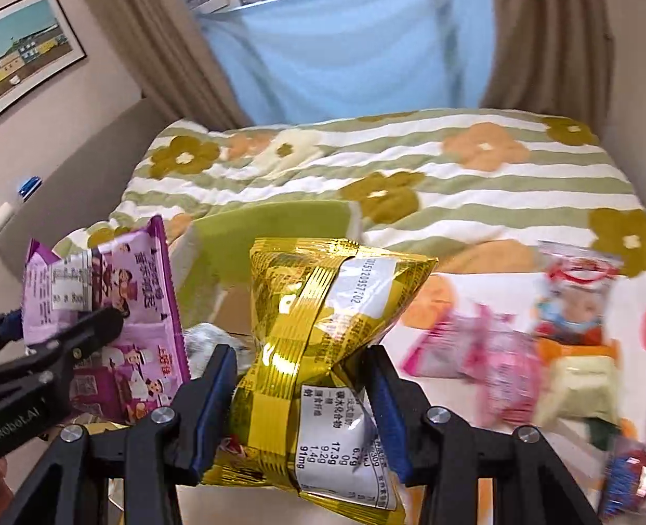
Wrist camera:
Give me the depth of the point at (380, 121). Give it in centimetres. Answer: Approximately 110.4 centimetres
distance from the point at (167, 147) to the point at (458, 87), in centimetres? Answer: Approximately 133.8 centimetres
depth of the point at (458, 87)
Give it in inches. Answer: Approximately 47.8 inches
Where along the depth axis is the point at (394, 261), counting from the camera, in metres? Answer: Approximately 0.114 metres
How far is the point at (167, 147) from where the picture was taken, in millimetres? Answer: Approximately 1207 millimetres
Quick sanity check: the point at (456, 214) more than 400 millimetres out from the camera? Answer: Yes
